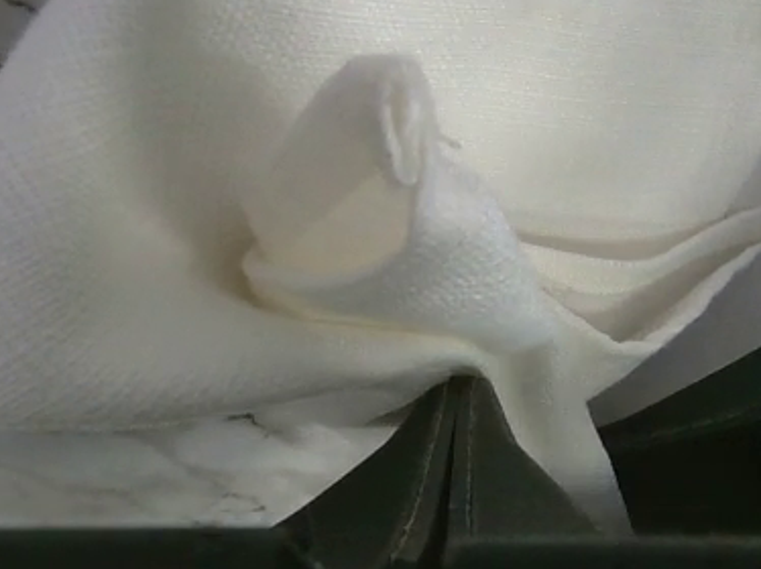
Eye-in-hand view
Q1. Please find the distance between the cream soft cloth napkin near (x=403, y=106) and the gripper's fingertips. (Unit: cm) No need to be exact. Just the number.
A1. 6

